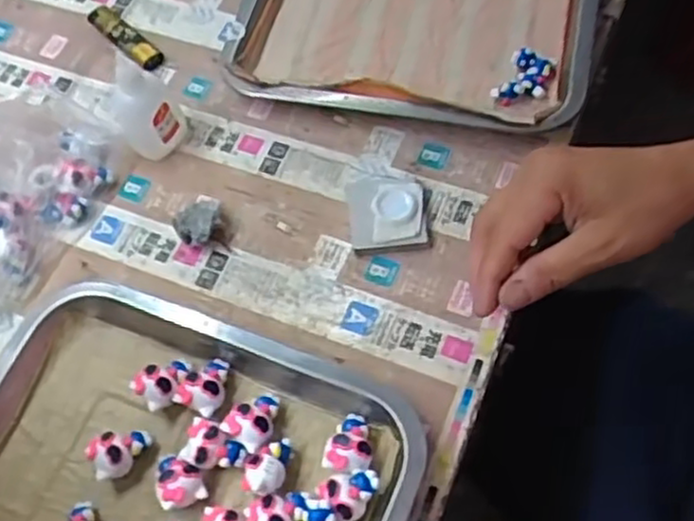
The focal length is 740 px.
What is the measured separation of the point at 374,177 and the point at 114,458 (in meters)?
0.241

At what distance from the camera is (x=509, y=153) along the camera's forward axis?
0.501 m

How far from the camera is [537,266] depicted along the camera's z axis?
0.385 metres

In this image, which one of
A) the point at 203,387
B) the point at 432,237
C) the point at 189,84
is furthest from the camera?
the point at 189,84

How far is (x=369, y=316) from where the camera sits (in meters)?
0.462

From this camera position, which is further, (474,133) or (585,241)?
(474,133)

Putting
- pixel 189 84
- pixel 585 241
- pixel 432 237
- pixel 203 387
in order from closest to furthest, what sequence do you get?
pixel 585 241, pixel 203 387, pixel 432 237, pixel 189 84

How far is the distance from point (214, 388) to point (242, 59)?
249 millimetres

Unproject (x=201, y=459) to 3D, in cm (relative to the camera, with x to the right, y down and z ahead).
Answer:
(-8.1, 11.2, 41.6)

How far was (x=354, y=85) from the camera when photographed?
51.3 cm

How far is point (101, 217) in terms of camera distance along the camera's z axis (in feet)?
1.703

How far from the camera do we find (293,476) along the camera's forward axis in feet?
1.380

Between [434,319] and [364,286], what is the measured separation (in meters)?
0.050

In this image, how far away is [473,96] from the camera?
52.4 cm

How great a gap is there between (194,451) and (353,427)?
0.296 ft

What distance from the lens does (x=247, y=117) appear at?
21.36 inches

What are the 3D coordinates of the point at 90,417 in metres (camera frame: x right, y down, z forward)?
(-0.155, 0.095, 0.450)

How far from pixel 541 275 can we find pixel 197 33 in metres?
0.348

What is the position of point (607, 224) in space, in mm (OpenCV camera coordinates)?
(131, -18, 373)

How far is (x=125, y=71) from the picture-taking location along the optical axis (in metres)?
0.479

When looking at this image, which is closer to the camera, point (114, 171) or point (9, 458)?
point (9, 458)

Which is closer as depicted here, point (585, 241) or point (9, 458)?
point (585, 241)

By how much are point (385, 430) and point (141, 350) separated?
6.37 inches
